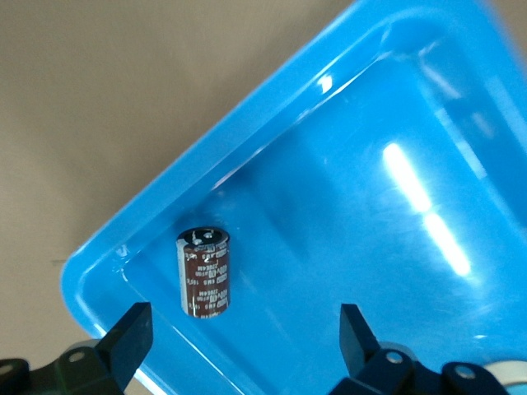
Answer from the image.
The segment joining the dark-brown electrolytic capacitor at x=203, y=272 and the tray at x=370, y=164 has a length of 10.8 cm.
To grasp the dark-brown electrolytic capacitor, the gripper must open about 2.7 cm.
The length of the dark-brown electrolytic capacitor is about 5.2 cm.
